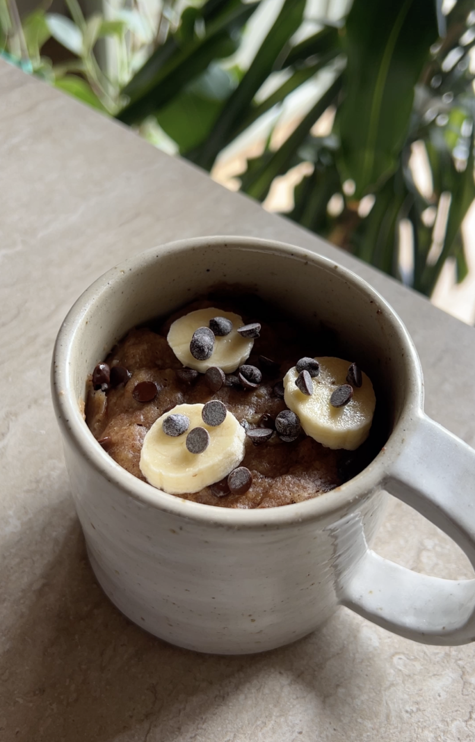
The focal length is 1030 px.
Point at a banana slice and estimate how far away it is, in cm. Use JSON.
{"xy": [186, 463], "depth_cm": 25.6}
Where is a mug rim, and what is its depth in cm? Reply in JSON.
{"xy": [196, 508], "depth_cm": 22.5}
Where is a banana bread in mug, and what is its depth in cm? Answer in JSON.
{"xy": [234, 404], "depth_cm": 28.0}
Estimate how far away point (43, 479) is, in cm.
31.1
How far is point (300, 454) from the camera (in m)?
0.270
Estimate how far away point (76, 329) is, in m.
0.259
